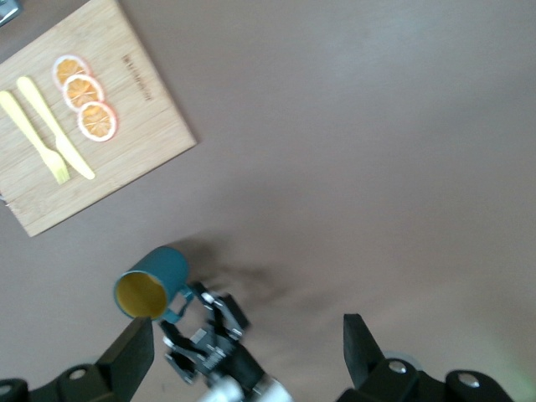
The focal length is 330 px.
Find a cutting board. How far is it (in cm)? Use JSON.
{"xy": [97, 33], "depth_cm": 44.4}
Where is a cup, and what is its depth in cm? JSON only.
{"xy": [146, 291], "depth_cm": 50.1}
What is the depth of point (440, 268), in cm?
50.1
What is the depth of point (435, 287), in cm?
51.0
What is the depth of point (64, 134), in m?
0.476
